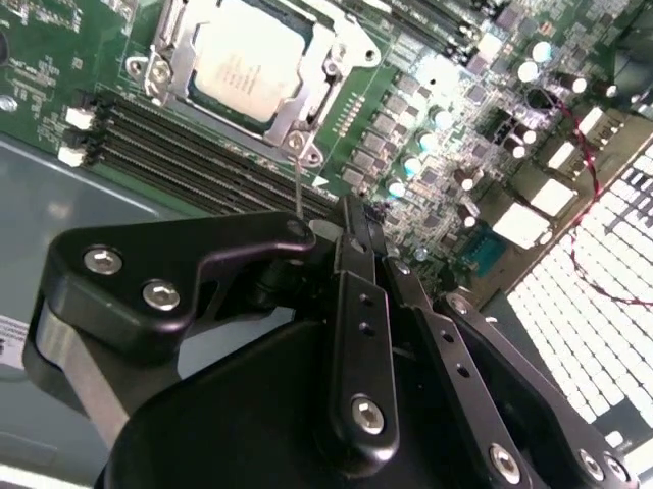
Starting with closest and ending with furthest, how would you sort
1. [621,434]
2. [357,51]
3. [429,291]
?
[621,434] < [357,51] < [429,291]

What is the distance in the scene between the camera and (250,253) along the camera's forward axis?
95 mm

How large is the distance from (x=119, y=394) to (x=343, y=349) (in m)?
0.037

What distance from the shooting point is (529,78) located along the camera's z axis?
181 mm

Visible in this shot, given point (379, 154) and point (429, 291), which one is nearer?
point (379, 154)

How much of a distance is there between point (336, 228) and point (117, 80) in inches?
5.46

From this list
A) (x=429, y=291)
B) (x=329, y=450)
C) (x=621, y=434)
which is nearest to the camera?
(x=329, y=450)

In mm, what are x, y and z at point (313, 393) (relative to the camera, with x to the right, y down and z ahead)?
(-2, 27, 71)

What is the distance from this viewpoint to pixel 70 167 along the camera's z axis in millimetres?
210

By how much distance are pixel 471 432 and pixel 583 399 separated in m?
0.109

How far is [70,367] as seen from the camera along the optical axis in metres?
0.070

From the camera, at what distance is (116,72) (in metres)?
0.190

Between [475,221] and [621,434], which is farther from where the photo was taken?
[475,221]

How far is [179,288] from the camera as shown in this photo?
7.3 centimetres

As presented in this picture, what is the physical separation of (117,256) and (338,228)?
0.075 metres

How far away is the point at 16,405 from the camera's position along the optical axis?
0.114 m

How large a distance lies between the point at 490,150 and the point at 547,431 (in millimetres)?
154

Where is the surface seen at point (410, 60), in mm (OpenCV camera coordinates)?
(40, -84, 186)

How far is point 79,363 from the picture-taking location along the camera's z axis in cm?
6.8

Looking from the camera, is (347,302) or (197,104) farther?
(197,104)

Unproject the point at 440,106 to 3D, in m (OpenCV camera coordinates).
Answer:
(0.056, -0.066, 0.196)

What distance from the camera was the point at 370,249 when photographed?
124 mm

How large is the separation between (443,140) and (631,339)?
117mm
